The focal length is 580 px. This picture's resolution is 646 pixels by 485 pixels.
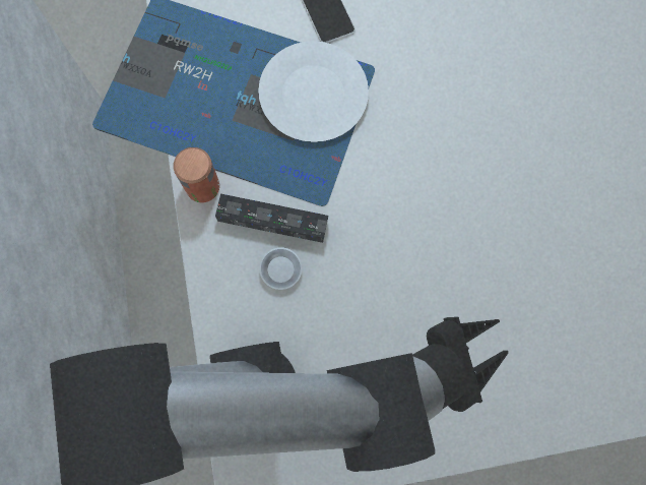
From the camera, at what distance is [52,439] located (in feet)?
3.504

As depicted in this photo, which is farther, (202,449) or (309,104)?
(309,104)

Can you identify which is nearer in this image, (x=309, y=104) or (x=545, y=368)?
(x=545, y=368)

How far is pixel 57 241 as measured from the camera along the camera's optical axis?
1.266m

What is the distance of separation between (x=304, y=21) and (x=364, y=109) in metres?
0.236

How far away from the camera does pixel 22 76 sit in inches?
48.36

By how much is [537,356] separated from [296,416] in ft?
2.096

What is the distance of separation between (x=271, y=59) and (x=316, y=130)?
0.173 meters

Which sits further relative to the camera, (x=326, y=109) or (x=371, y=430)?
(x=326, y=109)

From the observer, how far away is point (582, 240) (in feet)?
3.667

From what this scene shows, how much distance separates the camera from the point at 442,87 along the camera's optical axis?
1.176m

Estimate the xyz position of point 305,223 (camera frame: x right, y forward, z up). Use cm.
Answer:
(-3.3, 105.9, 3.5)

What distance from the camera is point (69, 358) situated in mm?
486

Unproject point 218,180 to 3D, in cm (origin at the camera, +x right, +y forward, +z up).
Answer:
(-19.9, 110.0, 11.8)

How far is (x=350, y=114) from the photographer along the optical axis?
1137 millimetres

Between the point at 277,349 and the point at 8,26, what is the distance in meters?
0.924

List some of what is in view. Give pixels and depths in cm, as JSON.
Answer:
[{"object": "bowl", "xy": [280, 268], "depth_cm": 107.3}, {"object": "can", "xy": [196, 174], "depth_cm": 98.3}, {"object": "phone", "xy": [324, 7], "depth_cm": 119.5}, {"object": "plate", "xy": [313, 91], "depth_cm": 115.4}]

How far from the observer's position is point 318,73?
1.163 meters
